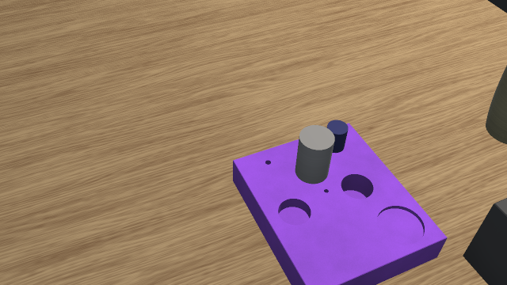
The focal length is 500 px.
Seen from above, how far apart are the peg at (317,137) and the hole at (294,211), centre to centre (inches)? 2.1 in
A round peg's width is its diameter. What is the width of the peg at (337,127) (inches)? 0.8 in
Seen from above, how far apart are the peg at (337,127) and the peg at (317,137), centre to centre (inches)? 1.8 in
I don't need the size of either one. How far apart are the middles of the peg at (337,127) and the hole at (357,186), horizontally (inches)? 2.3 in
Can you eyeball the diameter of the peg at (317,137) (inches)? 1.3 in
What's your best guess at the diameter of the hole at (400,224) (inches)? 1.7 in
